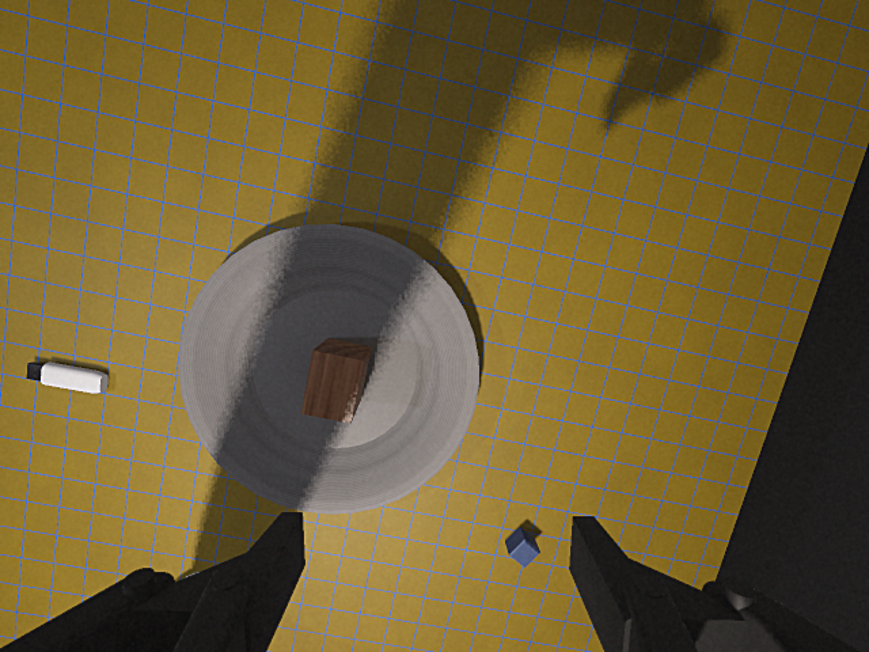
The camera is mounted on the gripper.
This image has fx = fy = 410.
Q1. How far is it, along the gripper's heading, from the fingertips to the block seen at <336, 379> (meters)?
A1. Roughly 0.169 meters ahead of the tips.

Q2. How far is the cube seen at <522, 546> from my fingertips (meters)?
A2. Estimated at 0.266 meters.

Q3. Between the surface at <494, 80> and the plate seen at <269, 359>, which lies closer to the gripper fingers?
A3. It would be the plate.

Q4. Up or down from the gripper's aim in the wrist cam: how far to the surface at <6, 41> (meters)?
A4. Approximately 0.207 meters up.

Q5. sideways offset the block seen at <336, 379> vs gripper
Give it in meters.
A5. Roughly 0.066 meters left.

